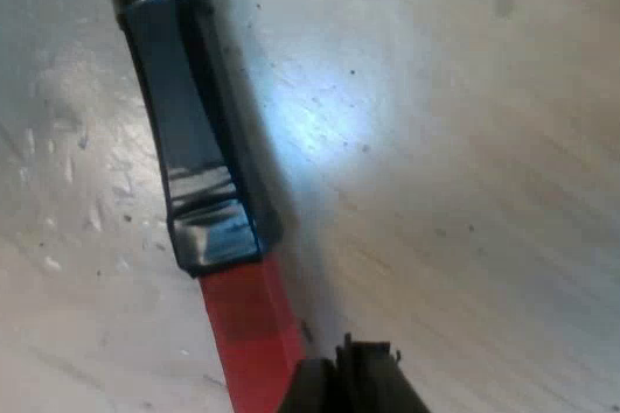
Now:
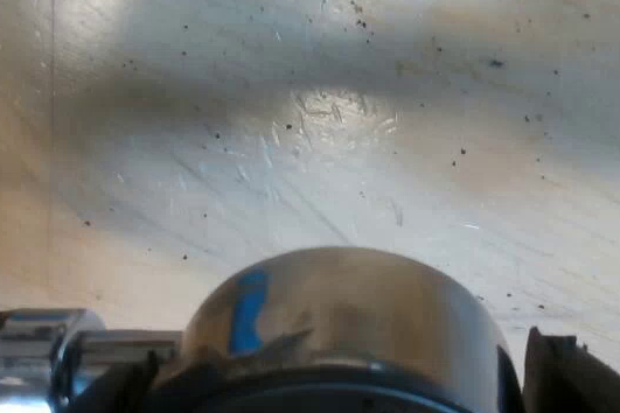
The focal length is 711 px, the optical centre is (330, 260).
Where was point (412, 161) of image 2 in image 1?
[104, 74]
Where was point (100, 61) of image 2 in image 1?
out of view
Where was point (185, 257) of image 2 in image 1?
out of view
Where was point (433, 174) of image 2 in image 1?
[124, 93]
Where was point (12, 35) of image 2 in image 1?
out of view
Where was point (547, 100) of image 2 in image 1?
[246, 34]
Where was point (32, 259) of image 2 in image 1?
out of view
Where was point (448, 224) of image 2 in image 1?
[134, 155]
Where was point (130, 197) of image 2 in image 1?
out of view
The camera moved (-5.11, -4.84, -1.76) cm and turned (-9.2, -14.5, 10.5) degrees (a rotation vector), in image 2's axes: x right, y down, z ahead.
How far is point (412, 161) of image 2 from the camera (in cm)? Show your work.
In image 1: (104, 74)
Lens distortion: small
With the camera's turn undone = (104, 74) rotated by (9.2, 14.5, -10.5) degrees = (244, -12)
Disparity in y = -12 - 161 = -173 px
Pixels from centre = -12 - 260 = -272 px
Depth = (focal length * move down - pixels from centre * move ahead) / disparity = (711 * (-4.84) - (-272) * (-1.76)) / (-173) = (-3441.24 - 478.72) / (-173) = -3919.96 / (-173) = 22.7 cm
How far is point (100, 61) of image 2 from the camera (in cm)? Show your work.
In image 1: out of view, so can't triangulate
Estimated depth ~ 24.4 cm
